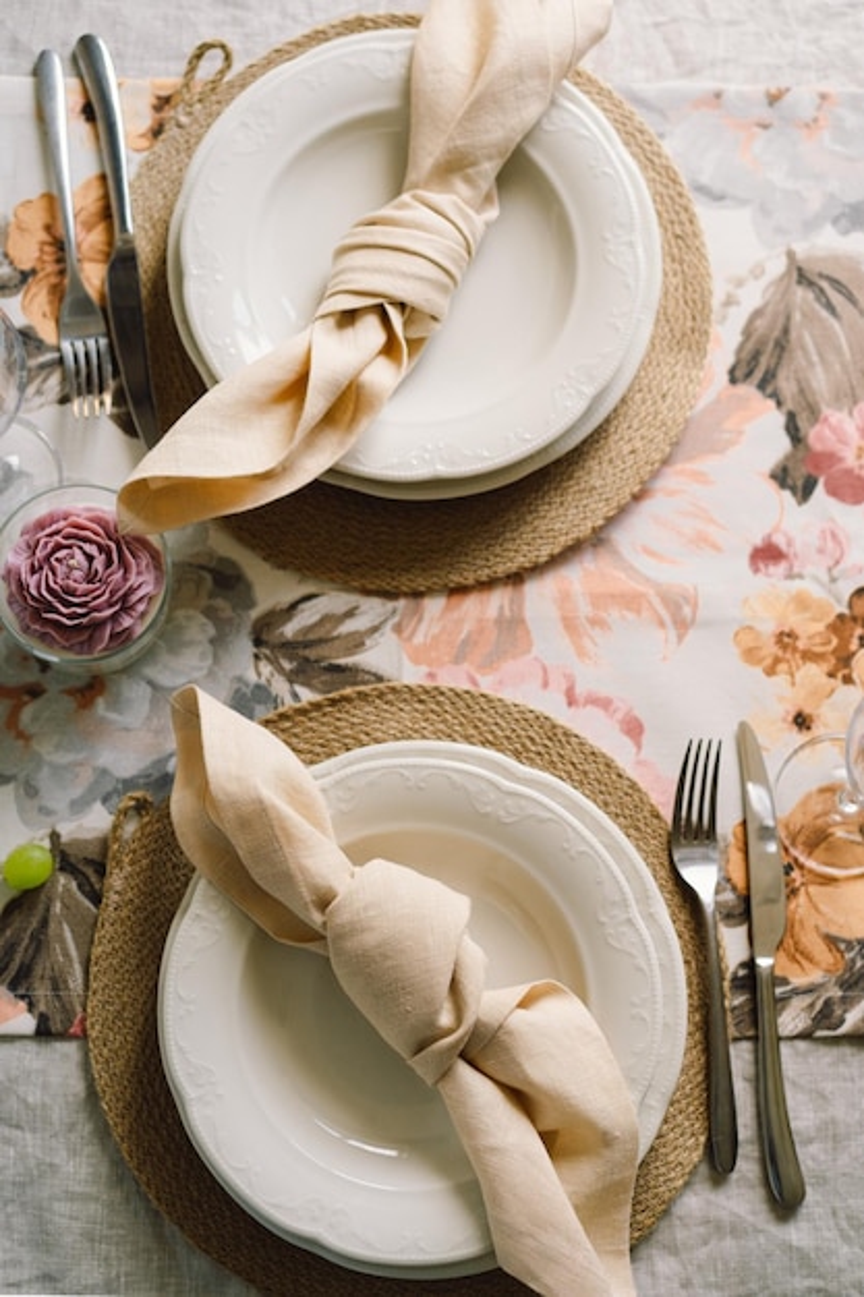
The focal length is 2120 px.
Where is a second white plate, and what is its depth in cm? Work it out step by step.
Location: (338, 1072)
Endpoints: (239, 1200), (566, 811)
Apparent span = √((566 - 239)² + (1200 - 811)²) = 508 px
Actual span ≈ 23.1 cm
Depth = focal length × actual span / apparent span = 2120 × 23.1 / 508 = 96.4 cm
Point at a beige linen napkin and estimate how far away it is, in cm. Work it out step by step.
Location: (427, 1001)
Endpoints: (175, 695), (630, 1291)
Apparent span = √((630 - 175)² + (1291 - 695)²) = 750 px
Actual span ≈ 32.9 cm
Depth = focal length × actual span / apparent span = 2120 × 32.9 / 750 = 93.0 cm
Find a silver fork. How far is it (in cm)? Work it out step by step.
Location: (703, 885)
Endpoints: (690, 744), (728, 1171)
Apparent span = √((728 - 690)² + (1171 - 744)²) = 429 px
Actual span ≈ 20.3 cm
Depth = focal length × actual span / apparent span = 2120 × 20.3 / 429 = 100.3 cm
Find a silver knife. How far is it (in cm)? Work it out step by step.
Location: (763, 966)
Endpoints: (742, 722), (788, 1206)
Apparent span = √((788 - 742)² + (1206 - 722)²) = 486 px
Actual span ≈ 23.1 cm
Depth = focal length × actual span / apparent span = 2120 × 23.1 / 486 = 100.8 cm
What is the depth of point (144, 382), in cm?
103.9
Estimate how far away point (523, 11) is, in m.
1.03
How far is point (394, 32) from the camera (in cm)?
104.7
